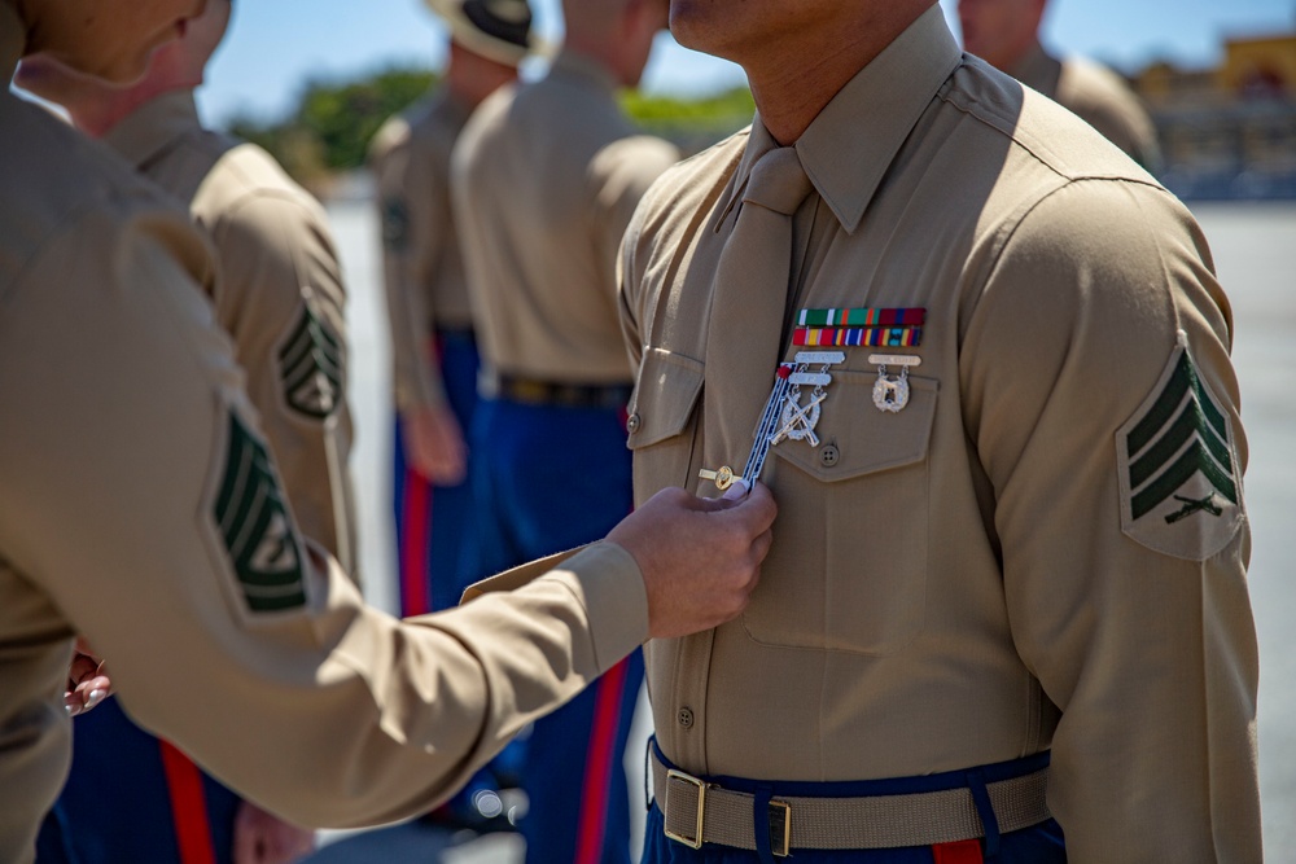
In this picture, how far from the camera is the blue trousers with red stripe at column 432, row 501, in m? Round it. Answer: approximately 3.2 m
In this picture, how far from the camera is the khaki shirt at column 267, row 301, in m? Round it. Answer: approximately 1.8 m
In this picture, how far from the camera is the surface at column 123, row 435, in m? Round it. Answer: approximately 1.1 m
In this picture, how far from the camera is the colorful service ribbon, in m? Round it. Answer: approximately 1.3 m
